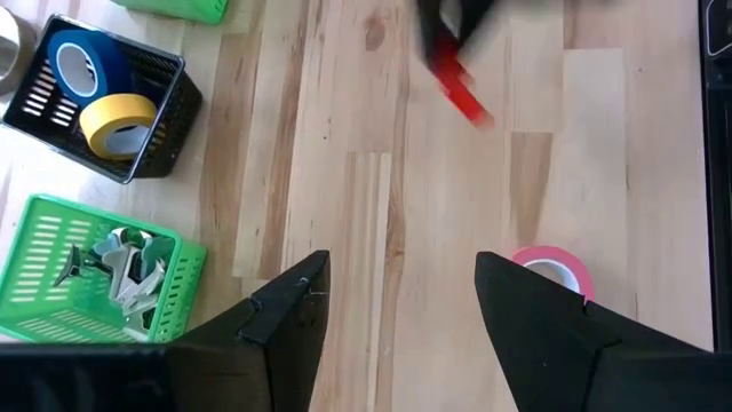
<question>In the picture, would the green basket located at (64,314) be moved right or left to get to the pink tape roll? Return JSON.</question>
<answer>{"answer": "right"}</answer>
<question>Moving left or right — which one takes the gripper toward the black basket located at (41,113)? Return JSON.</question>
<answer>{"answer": "left"}</answer>
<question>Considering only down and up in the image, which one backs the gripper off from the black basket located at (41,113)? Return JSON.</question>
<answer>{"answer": "down"}</answer>
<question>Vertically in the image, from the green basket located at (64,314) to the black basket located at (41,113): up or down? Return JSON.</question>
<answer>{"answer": "up"}</answer>
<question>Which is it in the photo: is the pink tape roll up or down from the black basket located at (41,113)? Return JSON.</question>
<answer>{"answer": "down"}</answer>
